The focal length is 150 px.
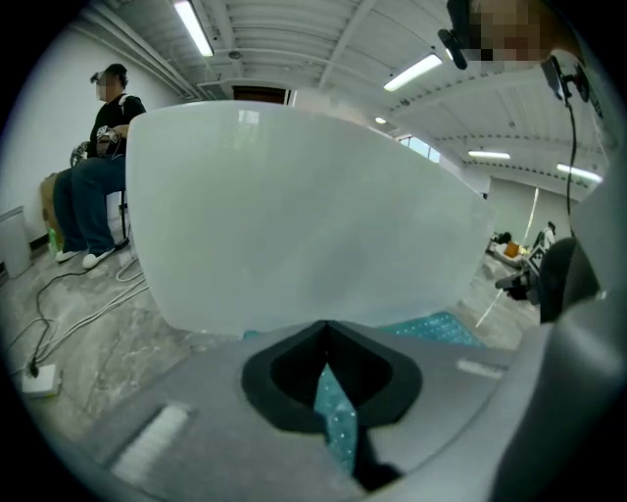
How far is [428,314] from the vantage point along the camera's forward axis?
67.3 centimetres

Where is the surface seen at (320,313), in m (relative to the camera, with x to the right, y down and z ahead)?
(0.008, 0.210, 0.467)

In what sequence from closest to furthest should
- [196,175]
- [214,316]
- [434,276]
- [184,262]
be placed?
[196,175] → [184,262] → [214,316] → [434,276]

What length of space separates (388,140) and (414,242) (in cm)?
32.4

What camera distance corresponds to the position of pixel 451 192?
402mm

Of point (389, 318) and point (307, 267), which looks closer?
point (307, 267)

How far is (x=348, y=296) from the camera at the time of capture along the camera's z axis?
1.528 feet

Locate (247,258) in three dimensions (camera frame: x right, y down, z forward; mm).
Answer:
(-177, 21, 347)

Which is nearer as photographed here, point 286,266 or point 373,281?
point 286,266

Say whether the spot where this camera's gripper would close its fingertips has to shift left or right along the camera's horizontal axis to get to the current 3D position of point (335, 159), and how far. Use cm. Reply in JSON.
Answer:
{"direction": "right", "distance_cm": 3.0}

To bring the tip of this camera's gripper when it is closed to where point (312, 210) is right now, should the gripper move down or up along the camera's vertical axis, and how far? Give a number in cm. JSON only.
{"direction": "up", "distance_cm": 14.5}

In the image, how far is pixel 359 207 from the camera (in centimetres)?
35.6

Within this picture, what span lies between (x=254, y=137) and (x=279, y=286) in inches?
14.42

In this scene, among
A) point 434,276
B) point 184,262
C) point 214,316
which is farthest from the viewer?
point 434,276

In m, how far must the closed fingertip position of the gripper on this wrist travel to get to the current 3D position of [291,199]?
0.27

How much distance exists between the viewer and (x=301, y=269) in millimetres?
390

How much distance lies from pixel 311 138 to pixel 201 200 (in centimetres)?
27.7

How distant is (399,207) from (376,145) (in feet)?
0.58

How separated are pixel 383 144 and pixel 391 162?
0.161ft

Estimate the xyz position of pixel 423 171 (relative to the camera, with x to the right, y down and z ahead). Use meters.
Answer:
(0.309, -0.232, 0.351)

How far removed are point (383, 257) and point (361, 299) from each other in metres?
0.17

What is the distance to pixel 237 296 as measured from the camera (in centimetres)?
38.2

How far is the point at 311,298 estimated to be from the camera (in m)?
0.43

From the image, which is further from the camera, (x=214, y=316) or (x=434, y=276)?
(x=434, y=276)

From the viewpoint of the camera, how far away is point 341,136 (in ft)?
0.92

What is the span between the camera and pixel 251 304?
15.75 inches

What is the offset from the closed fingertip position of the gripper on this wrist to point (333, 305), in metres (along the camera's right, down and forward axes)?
(0.041, 0.128, 0.355)
